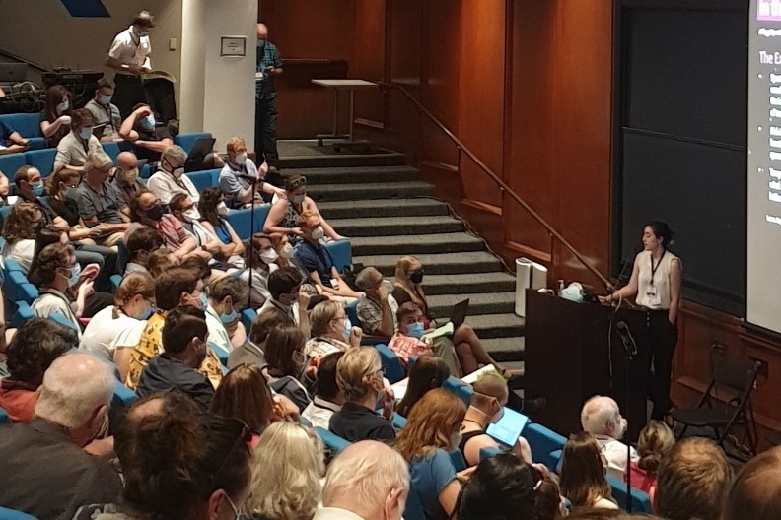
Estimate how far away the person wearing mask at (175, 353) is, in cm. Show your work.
Endpoints: (197, 308), (198, 404)
True size ≈ 32.8 cm
Size in pixels = √((198 − 197)² + (404 − 308)²) = 96 px
Focal length ≈ 1480 px
Distance from the camera = focal length × true size ÷ size in pixels = 1480 × 32.8 ÷ 96 = 505.7 cm
